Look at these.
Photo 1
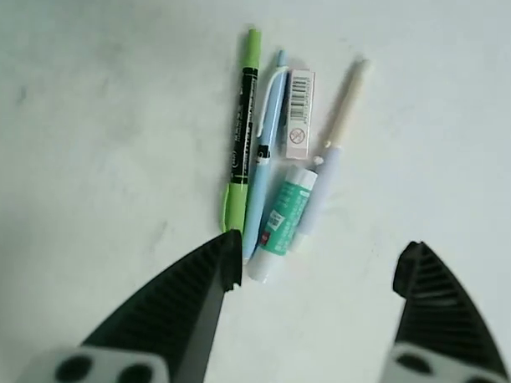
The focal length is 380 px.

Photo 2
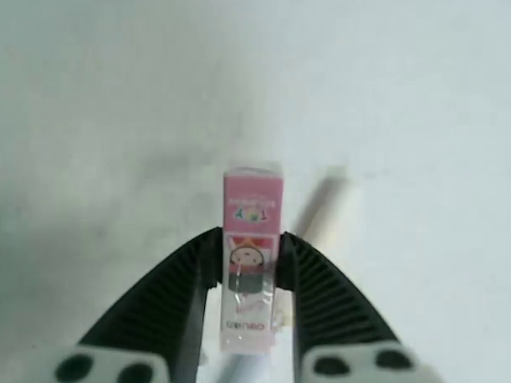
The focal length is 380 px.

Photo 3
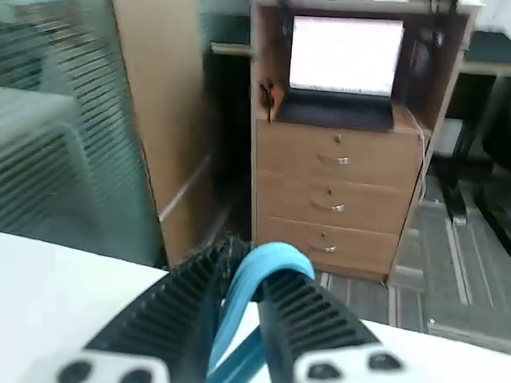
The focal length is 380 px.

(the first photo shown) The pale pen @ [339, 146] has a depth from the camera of 26.5 centimeters.
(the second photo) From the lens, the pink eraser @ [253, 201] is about 12.2 centimeters away.
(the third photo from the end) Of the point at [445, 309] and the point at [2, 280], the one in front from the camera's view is the point at [445, 309].
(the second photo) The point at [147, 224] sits 17.8 centimeters from the camera.
